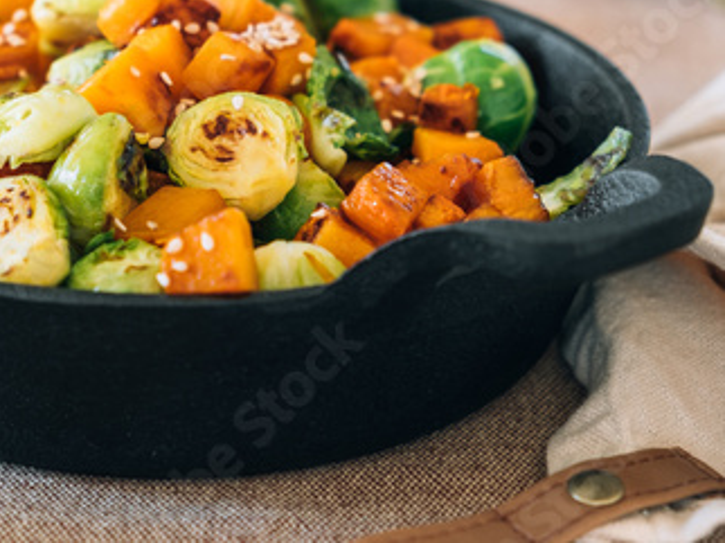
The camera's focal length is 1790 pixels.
distance from the halved brussels sprout seen at column 12, row 129 to pixel column 584, row 122	0.14 metres
the caramelized vegetable piece seen at column 169, row 212 depth from viewpoint	0.38 metres
depth offset pixel column 451, row 125 relative to pixel column 154, row 271	0.06 metres
direct distance the caramelized vegetable piece seen at column 169, row 212–the black skillet seen at column 181, row 348	0.04 metres
the halved brussels sprout seen at column 12, row 129 depth	0.38 metres
pixel column 584, row 122 behind pixel column 388, row 341 (depth)	0.08 metres
the black skillet seen at column 181, row 348 z distance from camera	0.34 metres
point-to-point distance pixel column 154, row 271–pixel column 451, row 125	0.10 metres
